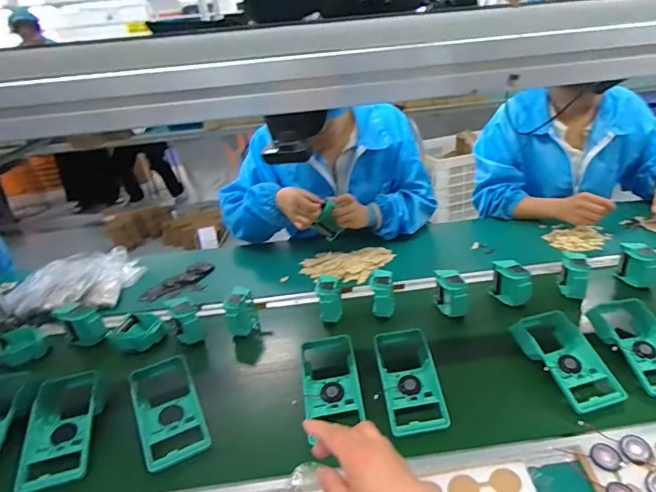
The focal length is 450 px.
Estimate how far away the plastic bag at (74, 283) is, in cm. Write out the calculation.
Opposite edges: (4, 297), (144, 271)
Real size ≈ 31.2 cm
Apparent size = sqrt((144 - 4)^2 + (297 - 271)^2) = 142 px
Depth = focal length * real size / apparent size = 450 * 31.2 / 142 = 98.9 cm
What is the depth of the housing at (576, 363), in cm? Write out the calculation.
Opposite edges: (529, 316), (609, 407)
Real size ≈ 18.3 cm
Apparent size = sqrt((609 - 529)^2 + (407 - 316)^2) = 121 px
Depth = focal length * real size / apparent size = 450 * 18.3 / 121 = 68.1 cm
